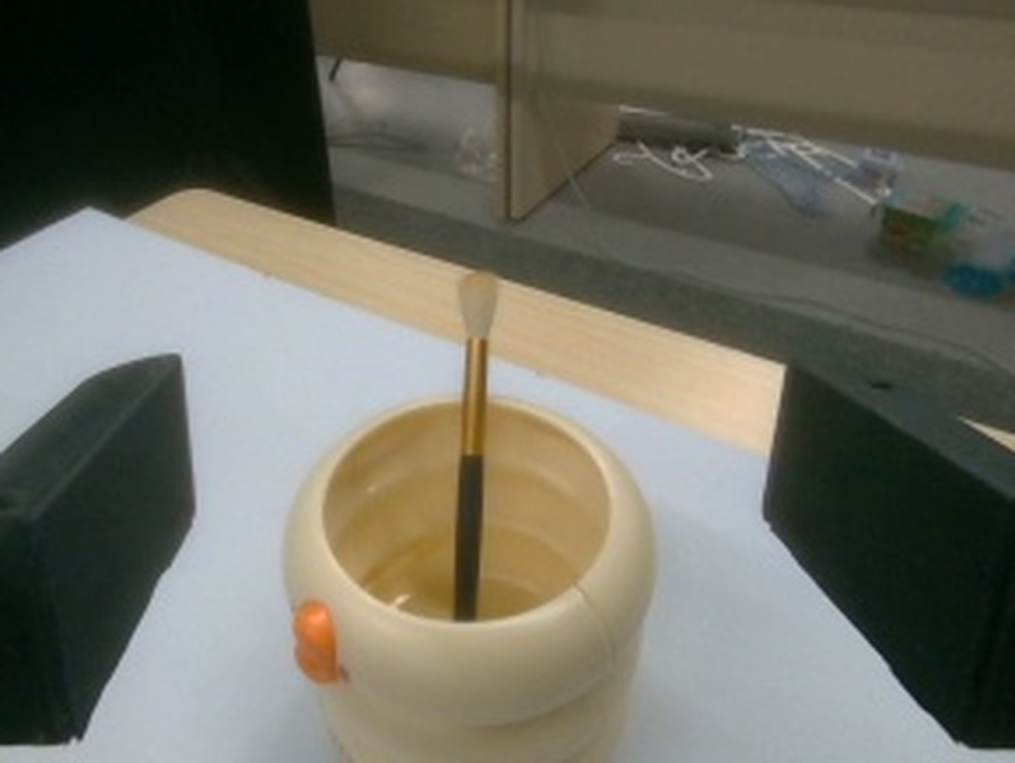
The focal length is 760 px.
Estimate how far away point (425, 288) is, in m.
0.508
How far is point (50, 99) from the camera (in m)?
1.250
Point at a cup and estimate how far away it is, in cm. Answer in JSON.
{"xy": [495, 687], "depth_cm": 17.8}
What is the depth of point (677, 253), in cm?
179.2
